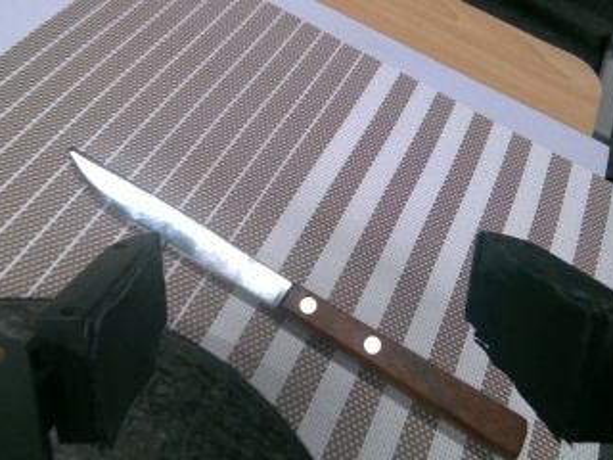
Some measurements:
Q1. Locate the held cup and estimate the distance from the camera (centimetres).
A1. I can't spot any held cup.

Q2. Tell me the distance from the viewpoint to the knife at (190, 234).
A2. Around 16.3 cm

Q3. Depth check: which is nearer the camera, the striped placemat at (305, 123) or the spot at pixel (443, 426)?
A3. The spot at pixel (443, 426)

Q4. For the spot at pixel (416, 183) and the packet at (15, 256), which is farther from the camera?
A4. I don't see any packet in this image.

